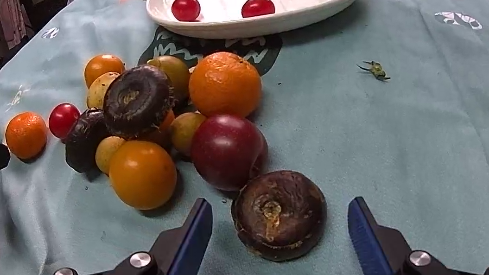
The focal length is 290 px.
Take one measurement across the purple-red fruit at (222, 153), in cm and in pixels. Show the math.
Physical size ~ 3.7 cm
Edge pixels: (200, 174), (255, 126)
Size in pixels = sqrt((255 - 200)**2 + (174 - 126)**2) = 73 px
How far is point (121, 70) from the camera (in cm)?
21.6
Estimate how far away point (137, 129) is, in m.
0.131
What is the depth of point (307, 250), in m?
0.118
